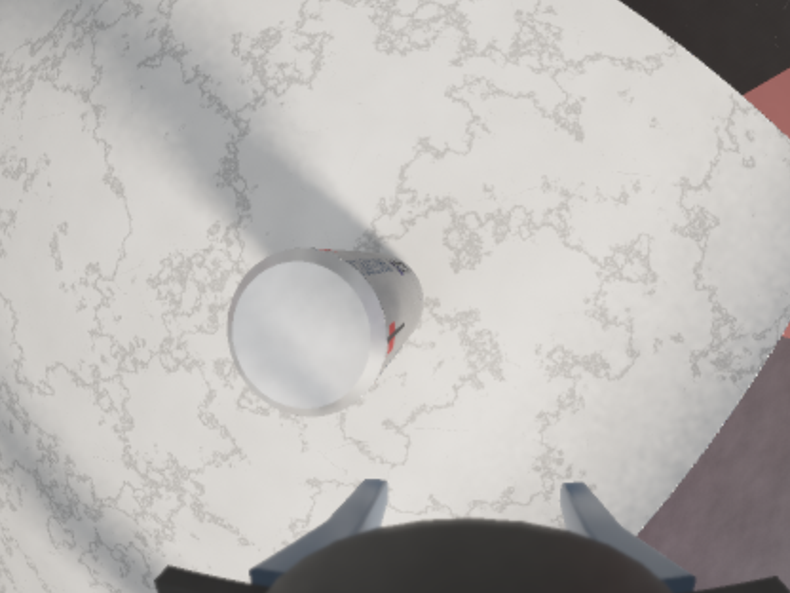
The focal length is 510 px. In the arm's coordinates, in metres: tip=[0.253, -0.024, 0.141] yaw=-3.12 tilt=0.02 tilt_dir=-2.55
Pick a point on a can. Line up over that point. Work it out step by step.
Can: at (321, 325)
Going straight down, the gripper lands at: (472, 368)
Gap right in the image ~ -0.045 m
Gap up in the image ~ 0.040 m
Image right, in the arm's axes = (cos(yaw), sin(yaw)) = (cos(-3.12), sin(-3.12)) = (-1.000, -0.022)
Image up, in the arm's axes = (-sin(yaw), cos(yaw)) = (0.022, -1.000)
Move = gap right * image right + gap up * image up = -0.045 * (-1.000, -0.022) + 0.040 * (0.022, -1.000) = (0.046, -0.039) m
New position = tip + move = (0.253, -0.024) + (0.046, -0.039) = (0.299, -0.063) m
Length of the move = sqrt(0.046**2 + (-0.039)**2) = 0.060 m
Lined up to begin with (within 0.02 m)? 0.060 >= 0.02, so no
